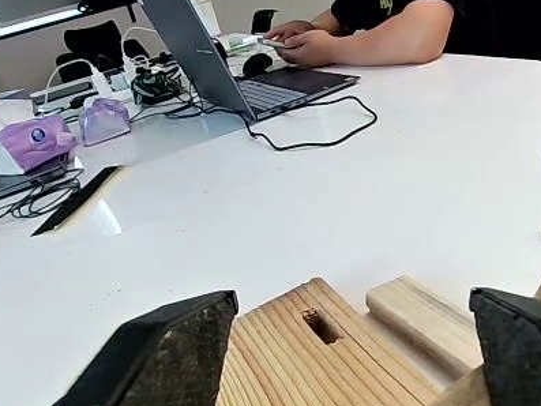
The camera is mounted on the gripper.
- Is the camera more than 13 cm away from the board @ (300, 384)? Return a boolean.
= true
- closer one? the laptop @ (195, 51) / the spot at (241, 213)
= spot at (241, 213)
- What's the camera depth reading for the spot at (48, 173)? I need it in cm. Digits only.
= 80.4
